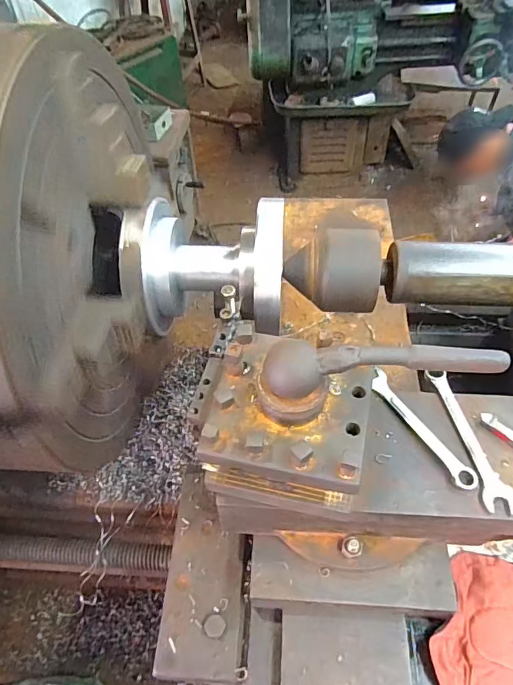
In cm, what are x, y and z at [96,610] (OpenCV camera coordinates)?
(-32.5, 54.4, 93.8)

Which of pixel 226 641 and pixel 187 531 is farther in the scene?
pixel 187 531

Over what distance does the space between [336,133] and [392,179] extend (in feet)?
1.29

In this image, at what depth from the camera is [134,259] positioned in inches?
20.03

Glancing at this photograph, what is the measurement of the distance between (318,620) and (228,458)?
0.751 ft

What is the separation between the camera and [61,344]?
444mm

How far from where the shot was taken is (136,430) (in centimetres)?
81.7

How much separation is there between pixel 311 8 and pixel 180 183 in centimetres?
85.7

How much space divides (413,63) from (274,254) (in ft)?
6.74

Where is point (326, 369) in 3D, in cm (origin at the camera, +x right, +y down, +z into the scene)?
(5.5, 2.2, 37.3)

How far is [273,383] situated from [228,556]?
291 mm

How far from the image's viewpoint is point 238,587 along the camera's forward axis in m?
0.54

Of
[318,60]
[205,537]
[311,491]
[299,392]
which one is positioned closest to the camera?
[299,392]

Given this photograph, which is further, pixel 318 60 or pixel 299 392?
pixel 318 60

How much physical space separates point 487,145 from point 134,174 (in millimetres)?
1538

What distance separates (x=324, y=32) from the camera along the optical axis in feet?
6.39

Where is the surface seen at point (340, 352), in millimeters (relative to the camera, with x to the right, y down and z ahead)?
(67, 8, 375)

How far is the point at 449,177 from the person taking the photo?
1808 millimetres

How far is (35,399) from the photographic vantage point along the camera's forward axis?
0.41 metres

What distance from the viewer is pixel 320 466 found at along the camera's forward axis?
380 mm

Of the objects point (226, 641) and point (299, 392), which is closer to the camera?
point (299, 392)

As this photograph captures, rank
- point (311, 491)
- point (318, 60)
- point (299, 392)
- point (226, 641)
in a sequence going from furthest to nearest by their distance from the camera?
1. point (318, 60)
2. point (226, 641)
3. point (311, 491)
4. point (299, 392)

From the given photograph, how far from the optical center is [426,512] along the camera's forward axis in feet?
1.46
